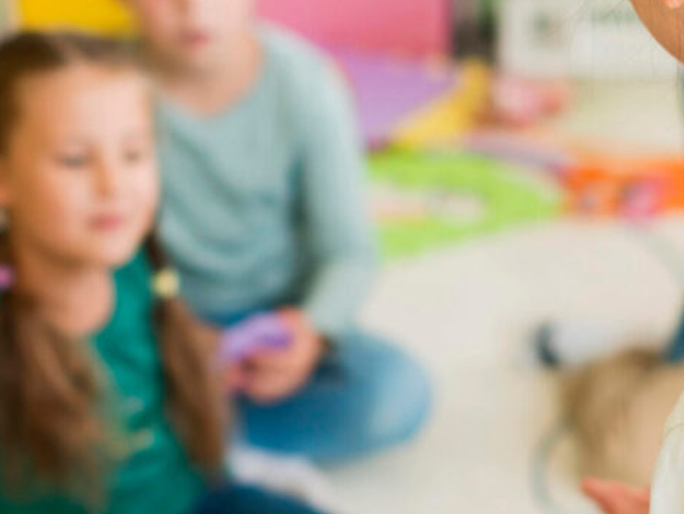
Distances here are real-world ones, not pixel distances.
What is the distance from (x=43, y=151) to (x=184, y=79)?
42 centimetres

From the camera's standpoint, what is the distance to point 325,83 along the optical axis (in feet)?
5.86

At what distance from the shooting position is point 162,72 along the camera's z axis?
5.82 feet

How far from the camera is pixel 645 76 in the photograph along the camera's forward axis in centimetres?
269

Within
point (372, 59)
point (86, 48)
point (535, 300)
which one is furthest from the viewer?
point (372, 59)

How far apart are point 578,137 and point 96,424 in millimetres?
1257

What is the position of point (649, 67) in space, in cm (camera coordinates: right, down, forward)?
(45, -27, 262)

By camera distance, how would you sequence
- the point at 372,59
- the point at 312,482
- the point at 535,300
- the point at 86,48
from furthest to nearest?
the point at 372,59, the point at 535,300, the point at 312,482, the point at 86,48

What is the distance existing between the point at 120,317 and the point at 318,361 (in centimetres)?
36

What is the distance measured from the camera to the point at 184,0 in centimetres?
168

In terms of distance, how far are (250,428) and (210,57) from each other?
14.5 inches

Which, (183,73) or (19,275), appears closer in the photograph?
(19,275)

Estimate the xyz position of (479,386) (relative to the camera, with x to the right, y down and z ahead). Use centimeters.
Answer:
(15, 14, 191)

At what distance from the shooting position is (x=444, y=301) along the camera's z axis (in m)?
2.09

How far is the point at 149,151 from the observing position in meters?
1.40

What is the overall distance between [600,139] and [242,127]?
88cm

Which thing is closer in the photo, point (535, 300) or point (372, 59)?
point (535, 300)

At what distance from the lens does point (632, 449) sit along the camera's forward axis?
1.71 metres

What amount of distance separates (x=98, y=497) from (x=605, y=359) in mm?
665

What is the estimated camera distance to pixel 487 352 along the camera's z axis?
1.97 m

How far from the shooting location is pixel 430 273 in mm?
2152

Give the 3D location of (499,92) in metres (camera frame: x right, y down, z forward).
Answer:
(0.23, -0.24, 2.59)

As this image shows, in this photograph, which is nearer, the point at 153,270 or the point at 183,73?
the point at 153,270
